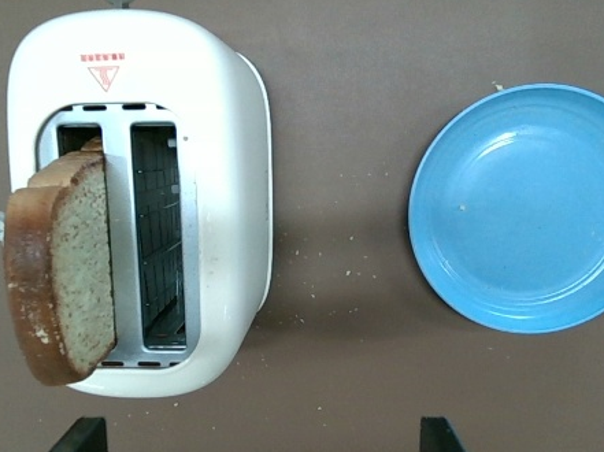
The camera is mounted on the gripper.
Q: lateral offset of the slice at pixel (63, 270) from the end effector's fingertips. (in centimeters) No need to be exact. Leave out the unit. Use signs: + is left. 10
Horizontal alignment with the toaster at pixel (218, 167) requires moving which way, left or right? left
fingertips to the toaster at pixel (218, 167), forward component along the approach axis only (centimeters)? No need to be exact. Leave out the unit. 13
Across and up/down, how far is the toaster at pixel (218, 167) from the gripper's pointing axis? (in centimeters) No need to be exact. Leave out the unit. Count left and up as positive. [3, 8]
